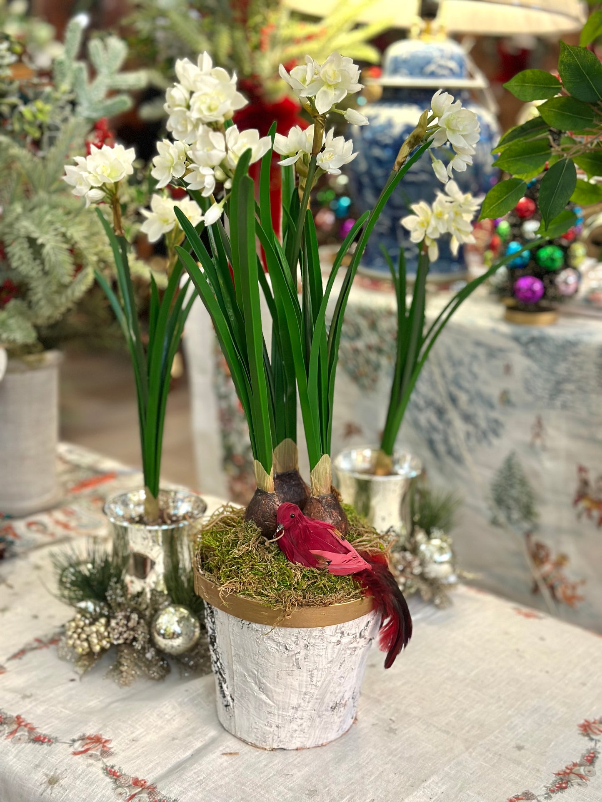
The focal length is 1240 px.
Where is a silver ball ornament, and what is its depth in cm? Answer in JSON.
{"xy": [175, 629], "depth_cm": 114.8}
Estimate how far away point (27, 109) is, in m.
1.445
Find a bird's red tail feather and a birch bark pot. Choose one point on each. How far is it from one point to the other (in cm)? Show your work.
Bird's red tail feather: pixel (387, 606), depth ~ 103.8 cm
Birch bark pot: pixel (286, 666), depth ~ 102.3 cm
Difference across the image ~ 9.7 cm
Depth difference = 103.8 - 102.3 = 1.5 cm
Straight-line distance = sqrt(difference across the image**2 + depth difference**2) = sqrt(9.7**2 + 1.5**2) = 9.8 cm
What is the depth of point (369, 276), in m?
1.918
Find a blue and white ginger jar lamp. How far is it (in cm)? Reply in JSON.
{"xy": [390, 133], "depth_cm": 178.3}
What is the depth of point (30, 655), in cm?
118.3
